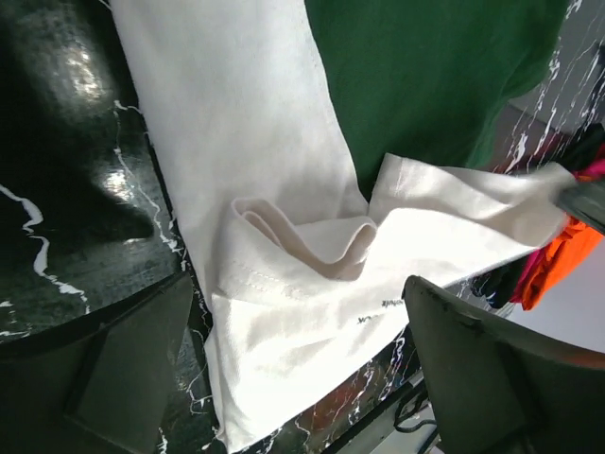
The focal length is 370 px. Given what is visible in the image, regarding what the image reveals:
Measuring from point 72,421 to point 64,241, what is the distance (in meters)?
0.09

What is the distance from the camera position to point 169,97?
12.3cm

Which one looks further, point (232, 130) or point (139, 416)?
point (232, 130)

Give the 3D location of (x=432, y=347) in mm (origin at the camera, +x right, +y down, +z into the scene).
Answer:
(41, 37, 117)

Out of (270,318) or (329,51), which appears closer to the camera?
(329,51)

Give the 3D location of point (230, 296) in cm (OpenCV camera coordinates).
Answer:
(-3.2, 2.9, 16.0)

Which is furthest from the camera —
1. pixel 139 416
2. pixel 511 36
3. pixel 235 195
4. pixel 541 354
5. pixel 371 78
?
pixel 511 36

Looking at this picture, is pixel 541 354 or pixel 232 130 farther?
pixel 232 130

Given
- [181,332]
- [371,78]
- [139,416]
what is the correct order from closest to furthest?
[139,416]
[181,332]
[371,78]

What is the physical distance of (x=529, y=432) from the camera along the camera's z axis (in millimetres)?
69

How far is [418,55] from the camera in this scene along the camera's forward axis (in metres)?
0.19

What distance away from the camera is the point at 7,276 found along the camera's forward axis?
0.13 m

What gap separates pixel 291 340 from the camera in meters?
0.20

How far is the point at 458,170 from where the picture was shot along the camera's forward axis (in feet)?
0.72

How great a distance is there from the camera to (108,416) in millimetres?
83

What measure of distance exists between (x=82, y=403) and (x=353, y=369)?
0.808 ft

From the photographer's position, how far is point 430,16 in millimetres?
184

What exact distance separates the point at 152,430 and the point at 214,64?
4.61 inches

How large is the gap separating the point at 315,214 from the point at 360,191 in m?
0.04

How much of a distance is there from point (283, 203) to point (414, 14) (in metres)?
0.11

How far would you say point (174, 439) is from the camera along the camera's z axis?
0.24 metres

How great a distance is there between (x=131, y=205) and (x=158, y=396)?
73mm

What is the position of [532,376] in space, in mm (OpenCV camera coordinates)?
(41, 27, 66)
